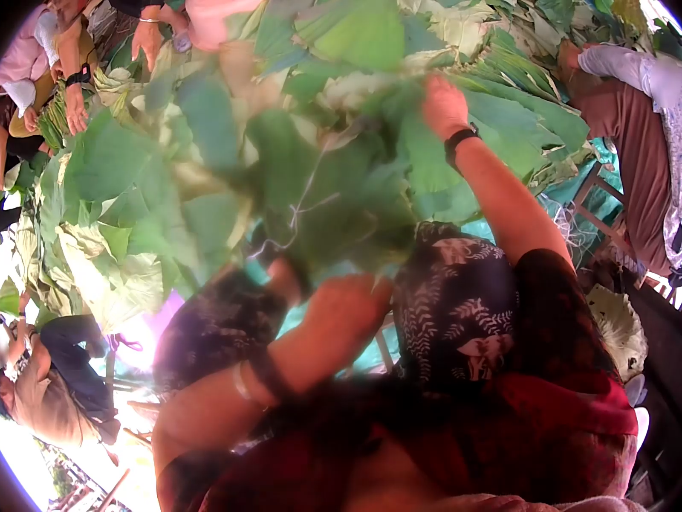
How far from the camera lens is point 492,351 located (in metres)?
0.192

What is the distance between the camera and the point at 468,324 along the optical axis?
191 mm

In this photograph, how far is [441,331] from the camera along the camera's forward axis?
0.677ft

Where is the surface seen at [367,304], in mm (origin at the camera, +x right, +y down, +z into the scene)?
(27, 50, 265)

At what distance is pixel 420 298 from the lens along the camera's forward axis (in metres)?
0.223

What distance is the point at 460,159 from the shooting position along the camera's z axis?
1.160 feet

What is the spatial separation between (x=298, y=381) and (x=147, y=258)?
0.678m

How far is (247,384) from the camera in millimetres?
232

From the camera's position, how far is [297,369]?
0.227 meters

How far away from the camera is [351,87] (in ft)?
1.824

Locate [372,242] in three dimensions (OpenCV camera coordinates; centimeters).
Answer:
(7.7, -3.2, 64.2)

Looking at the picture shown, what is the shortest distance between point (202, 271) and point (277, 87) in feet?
1.756

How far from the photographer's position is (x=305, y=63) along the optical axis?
21.34 inches

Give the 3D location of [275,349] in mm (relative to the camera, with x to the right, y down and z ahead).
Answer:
(-65, 91, 240)

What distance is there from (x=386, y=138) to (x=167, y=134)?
1.841 ft
